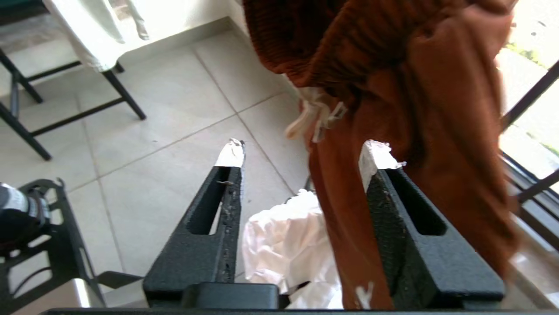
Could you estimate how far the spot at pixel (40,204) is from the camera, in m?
0.508 m

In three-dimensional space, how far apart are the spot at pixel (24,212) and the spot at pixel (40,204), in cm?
5.7 cm

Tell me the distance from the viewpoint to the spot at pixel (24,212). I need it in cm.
45.4 cm

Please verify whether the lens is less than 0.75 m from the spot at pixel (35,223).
yes

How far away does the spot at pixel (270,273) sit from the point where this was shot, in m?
0.567 m

